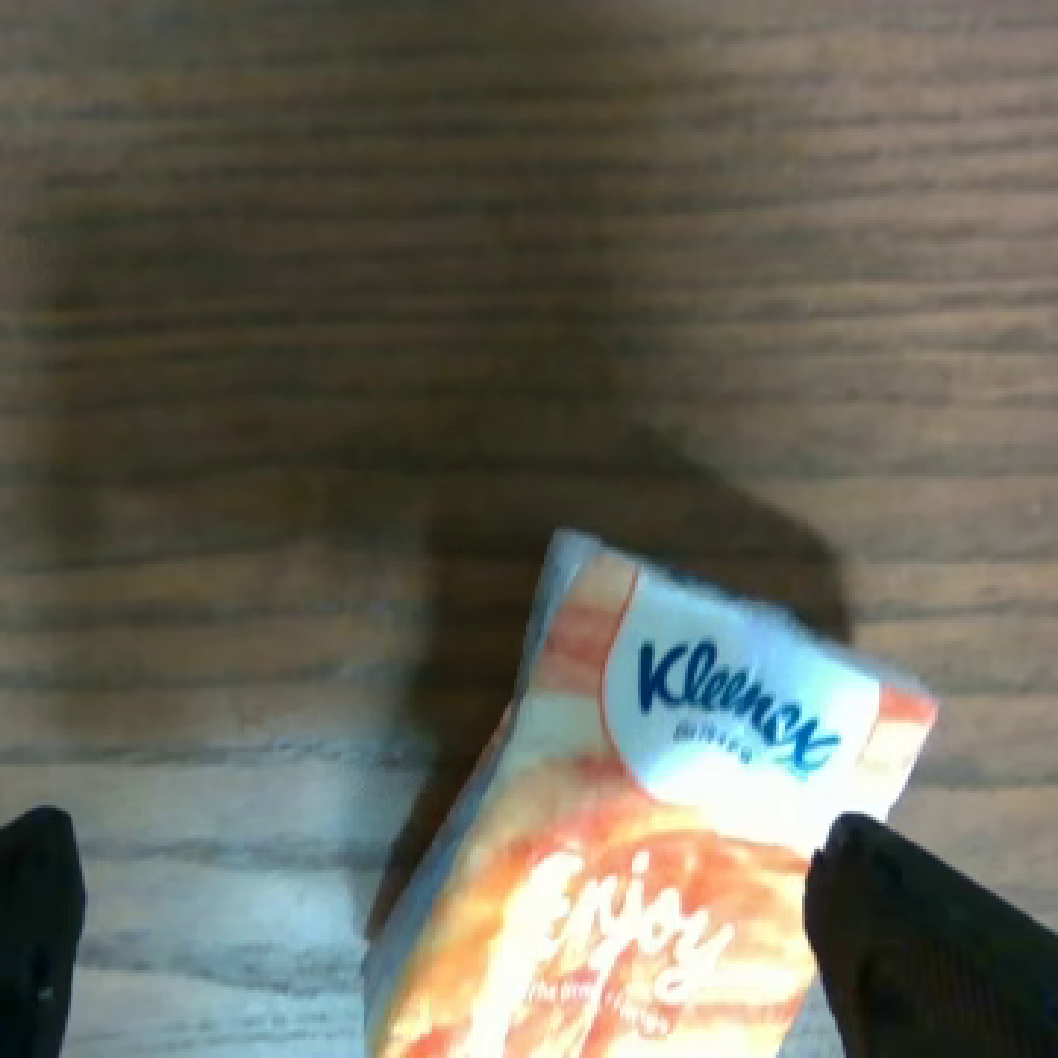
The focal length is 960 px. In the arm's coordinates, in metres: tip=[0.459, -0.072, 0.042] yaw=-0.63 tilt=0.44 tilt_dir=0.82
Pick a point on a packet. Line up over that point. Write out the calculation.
Packet: pixel (592, 938)
Spot straight below the gripper: (418, 748)
Gap right in the image ≈ 0.020 m
Gap up in the image ≈ -0.015 m
Image right, in the arm's axes = (cos(yaw), sin(yaw)) = (cos(-0.63), sin(-0.63)) = (0.808, -0.589)
Image up, in the arm's axes = (-sin(yaw), cos(yaw)) = (0.589, 0.808)
Move = gap right * image right + gap up * image up = 0.020 * (0.808, -0.589) + (-0.015) * (0.589, 0.808) = (0.007, -0.024) m
Target = tip + move = (0.459, -0.072) + (0.007, -0.024) = (0.466, -0.096) m
Length of the move = sqrt(0.007^2 + (-0.024)^2) = 0.025 m
Lined up before the move (within 0.02 m)? 0.025 >= 0.02, so no
